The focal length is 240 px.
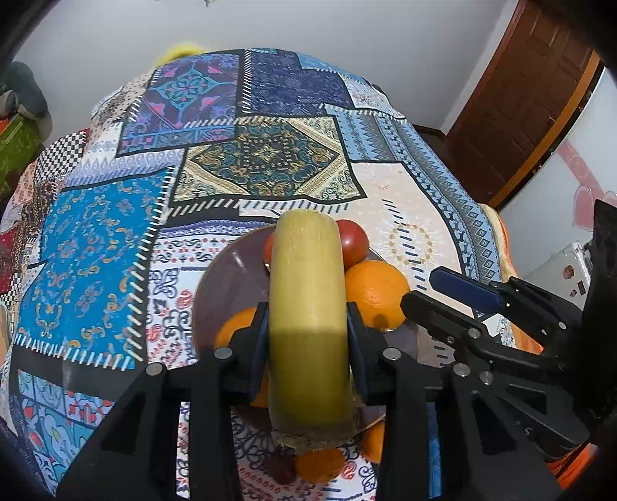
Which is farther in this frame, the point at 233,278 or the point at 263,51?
the point at 263,51

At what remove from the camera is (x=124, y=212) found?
21.7cm

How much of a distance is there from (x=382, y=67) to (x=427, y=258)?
4.970ft

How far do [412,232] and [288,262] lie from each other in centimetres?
20.3

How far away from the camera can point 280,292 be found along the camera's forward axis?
0.329ft

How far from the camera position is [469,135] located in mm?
1517

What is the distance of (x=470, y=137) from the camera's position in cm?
150.9

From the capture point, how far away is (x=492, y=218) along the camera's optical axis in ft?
0.894

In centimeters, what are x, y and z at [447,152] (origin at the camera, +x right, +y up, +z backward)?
(124.3, 86.5, -174.7)

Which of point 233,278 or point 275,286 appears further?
point 233,278

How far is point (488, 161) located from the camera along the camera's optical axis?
4.574 ft

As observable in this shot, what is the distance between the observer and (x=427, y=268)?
24.0 cm

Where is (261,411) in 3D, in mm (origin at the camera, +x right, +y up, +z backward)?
(-33, -111, -132)

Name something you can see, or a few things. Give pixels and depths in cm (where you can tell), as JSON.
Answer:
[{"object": "wooden door", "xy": [521, 100]}, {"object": "plate", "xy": [228, 285], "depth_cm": 18.1}]

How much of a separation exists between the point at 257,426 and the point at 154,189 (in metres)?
0.282

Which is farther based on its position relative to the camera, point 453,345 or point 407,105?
point 407,105

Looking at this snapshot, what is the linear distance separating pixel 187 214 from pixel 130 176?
0.146 m

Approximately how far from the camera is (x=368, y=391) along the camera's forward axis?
0.208 ft
